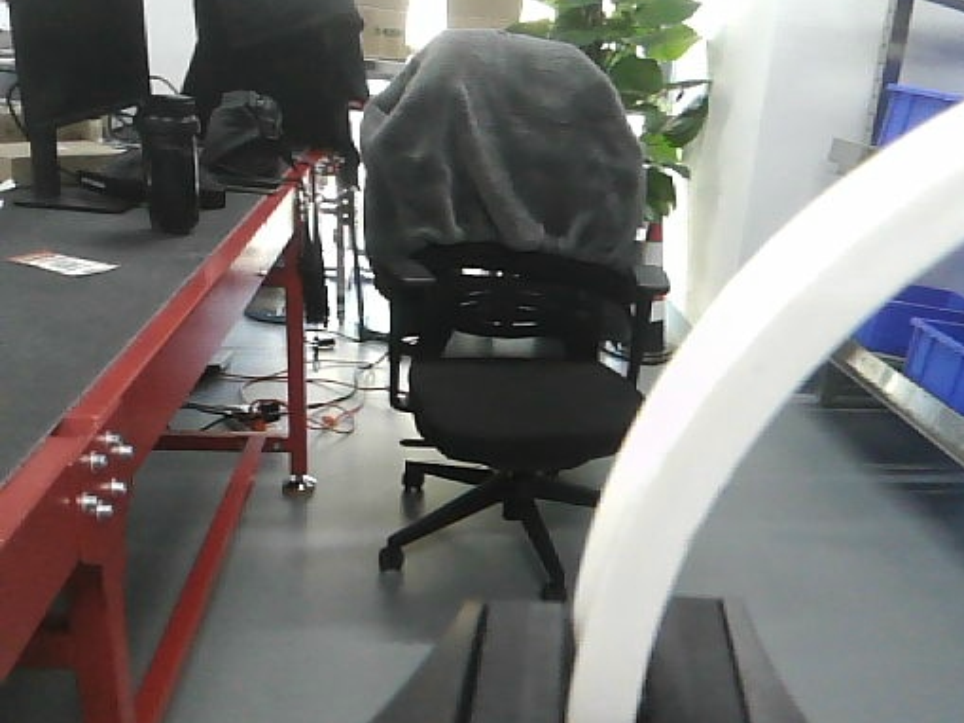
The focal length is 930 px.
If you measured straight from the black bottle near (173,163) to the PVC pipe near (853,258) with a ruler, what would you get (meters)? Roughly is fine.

1.57 meters.

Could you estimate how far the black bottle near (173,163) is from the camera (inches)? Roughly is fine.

58 inches.

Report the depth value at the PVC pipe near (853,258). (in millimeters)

77 millimeters.

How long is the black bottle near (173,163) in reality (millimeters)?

209 millimeters.

